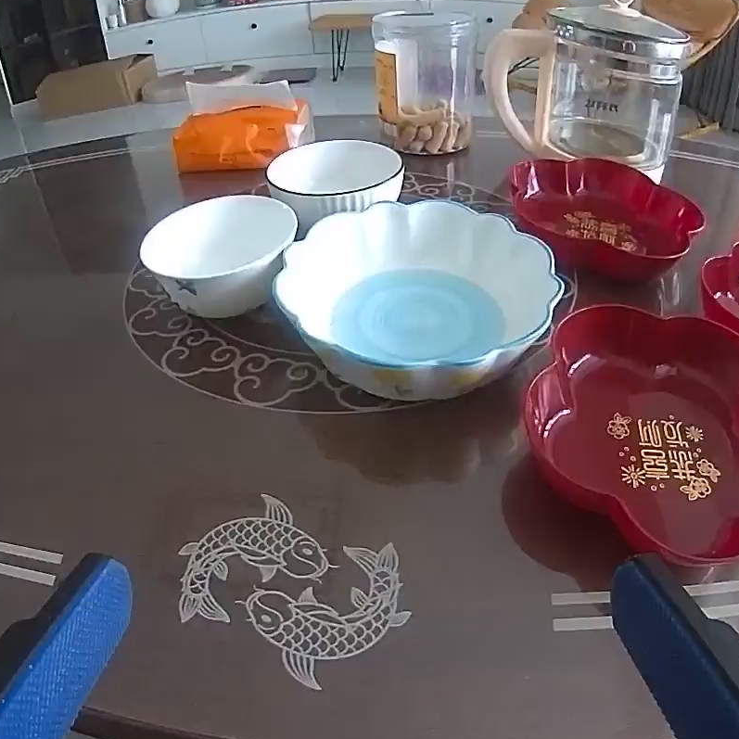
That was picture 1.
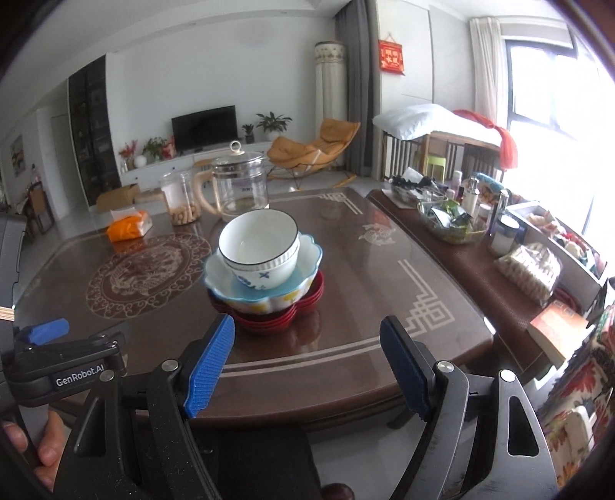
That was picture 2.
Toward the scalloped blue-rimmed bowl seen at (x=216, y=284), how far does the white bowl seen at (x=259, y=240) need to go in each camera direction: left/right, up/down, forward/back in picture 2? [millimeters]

59 left, 62 down, 25 back

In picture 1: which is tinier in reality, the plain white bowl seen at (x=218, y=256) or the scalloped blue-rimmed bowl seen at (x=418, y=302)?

plain white bowl

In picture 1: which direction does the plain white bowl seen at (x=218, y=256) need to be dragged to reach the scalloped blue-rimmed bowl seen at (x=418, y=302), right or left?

right

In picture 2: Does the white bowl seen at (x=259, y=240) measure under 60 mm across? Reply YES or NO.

NO

